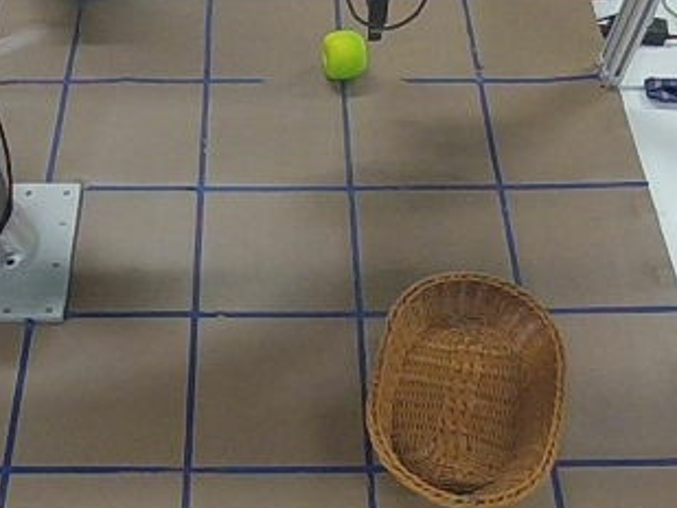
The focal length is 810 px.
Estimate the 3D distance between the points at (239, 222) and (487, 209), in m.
0.390
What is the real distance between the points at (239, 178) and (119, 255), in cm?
23.9
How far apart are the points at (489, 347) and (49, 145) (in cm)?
78.5
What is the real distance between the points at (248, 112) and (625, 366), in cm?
73.3
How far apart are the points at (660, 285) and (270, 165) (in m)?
0.626
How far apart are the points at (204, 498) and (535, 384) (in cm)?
46.2
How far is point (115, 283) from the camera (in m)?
1.215
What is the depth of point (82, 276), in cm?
121.8
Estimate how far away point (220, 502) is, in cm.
104.1
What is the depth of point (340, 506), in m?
1.036
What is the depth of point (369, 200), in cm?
128.0
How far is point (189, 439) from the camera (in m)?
1.086
